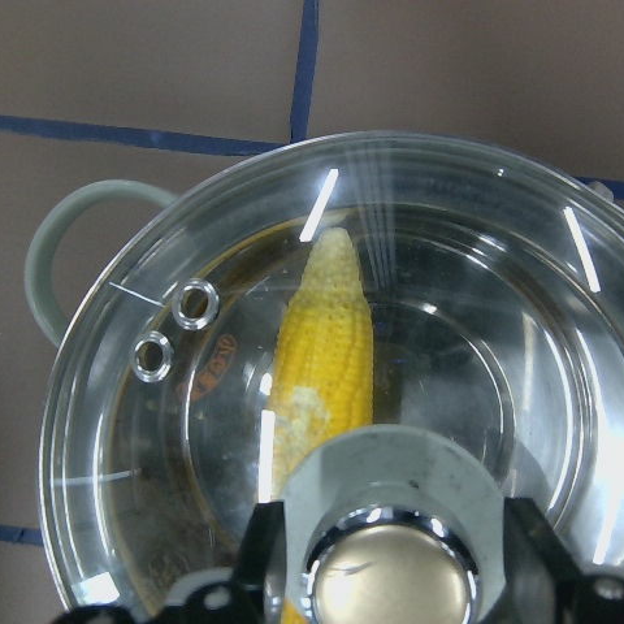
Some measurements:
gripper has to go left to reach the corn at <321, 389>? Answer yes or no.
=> yes
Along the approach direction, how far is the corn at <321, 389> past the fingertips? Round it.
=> 9 centimetres
